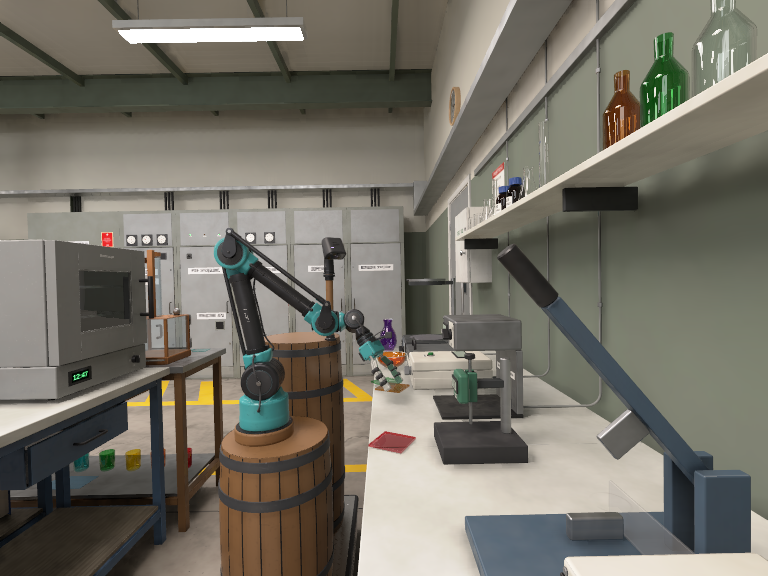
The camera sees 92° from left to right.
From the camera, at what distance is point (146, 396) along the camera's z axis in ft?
14.003

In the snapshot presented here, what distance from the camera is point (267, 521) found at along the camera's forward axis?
1.128 m

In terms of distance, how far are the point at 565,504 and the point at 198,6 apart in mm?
4669

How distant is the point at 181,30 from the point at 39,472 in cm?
320.3

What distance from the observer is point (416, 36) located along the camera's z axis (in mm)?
4020

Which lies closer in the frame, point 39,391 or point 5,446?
point 5,446

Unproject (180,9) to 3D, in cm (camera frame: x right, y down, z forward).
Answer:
(-194.4, -266.0, 356.0)

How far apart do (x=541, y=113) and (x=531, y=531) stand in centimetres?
151.4

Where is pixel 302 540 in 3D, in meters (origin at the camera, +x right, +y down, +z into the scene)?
(-0.255, 0.791, 1.167)

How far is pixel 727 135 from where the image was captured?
61.3cm

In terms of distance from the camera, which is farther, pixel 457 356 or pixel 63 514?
pixel 63 514

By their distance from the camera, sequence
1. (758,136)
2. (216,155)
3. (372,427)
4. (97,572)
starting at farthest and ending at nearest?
(216,155)
(97,572)
(372,427)
(758,136)

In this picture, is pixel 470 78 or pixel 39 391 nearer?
pixel 39 391

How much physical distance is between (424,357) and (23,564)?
1751mm

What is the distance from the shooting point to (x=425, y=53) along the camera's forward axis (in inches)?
170.25

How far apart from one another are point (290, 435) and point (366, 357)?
0.378m

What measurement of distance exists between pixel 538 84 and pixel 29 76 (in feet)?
20.191

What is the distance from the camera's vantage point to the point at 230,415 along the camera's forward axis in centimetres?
360.0

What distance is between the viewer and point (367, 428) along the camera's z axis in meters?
3.218

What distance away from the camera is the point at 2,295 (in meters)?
1.309

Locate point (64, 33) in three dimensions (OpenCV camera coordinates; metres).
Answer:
(-3.314, -2.640, 3.866)

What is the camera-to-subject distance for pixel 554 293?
1.582 ft

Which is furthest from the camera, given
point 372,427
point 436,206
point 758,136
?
point 436,206
